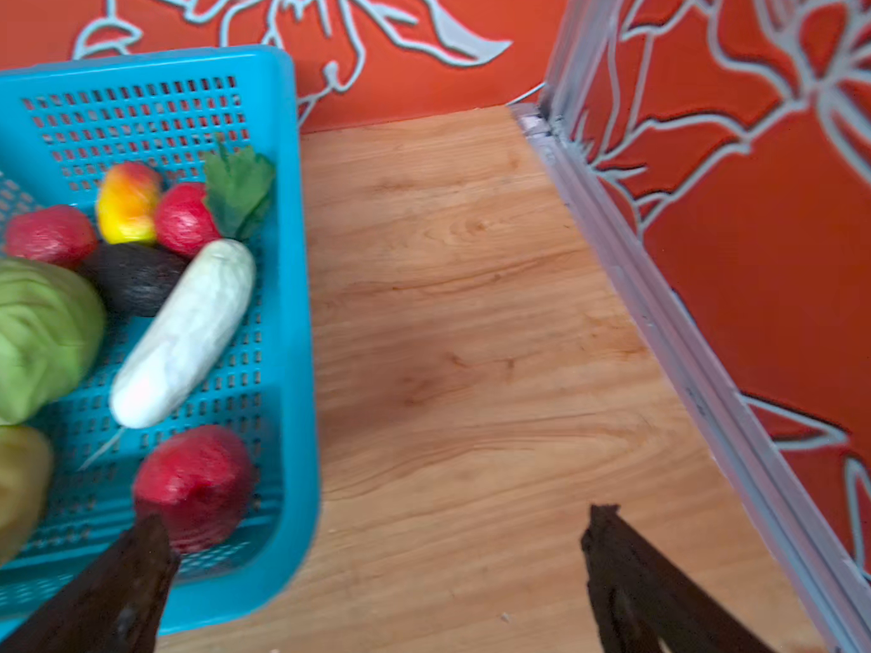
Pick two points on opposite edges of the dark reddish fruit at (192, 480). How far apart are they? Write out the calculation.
Real size ≈ 5.6 cm
Edge pixels: (155, 448), (240, 522)
Size in pixels = √((240 - 155)² + (522 - 448)²) = 113 px
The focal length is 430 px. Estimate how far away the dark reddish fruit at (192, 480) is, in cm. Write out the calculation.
Distance = focal length · real size / size in pixels = 430 · 5.6 / 113 = 21.3 cm
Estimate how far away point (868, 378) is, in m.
0.255
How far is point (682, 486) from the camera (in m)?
0.257
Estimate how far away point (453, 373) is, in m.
0.299
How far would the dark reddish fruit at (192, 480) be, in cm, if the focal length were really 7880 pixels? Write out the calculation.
Distance = focal length · real size / size in pixels = 7880 · 5.6 / 113 = 390.5 cm
